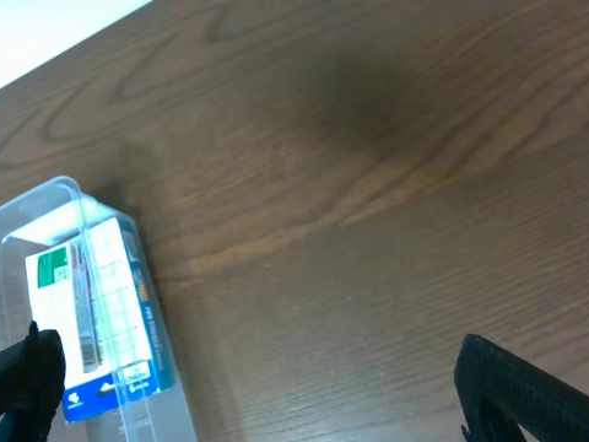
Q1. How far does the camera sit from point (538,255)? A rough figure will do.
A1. 13 in

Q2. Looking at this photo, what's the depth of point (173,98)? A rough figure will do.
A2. 17 in

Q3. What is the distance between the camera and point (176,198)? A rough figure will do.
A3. 16 in

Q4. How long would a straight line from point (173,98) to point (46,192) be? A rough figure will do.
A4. 7 in

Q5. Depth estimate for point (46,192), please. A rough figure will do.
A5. 13 in

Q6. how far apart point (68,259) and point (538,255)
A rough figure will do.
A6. 16 in

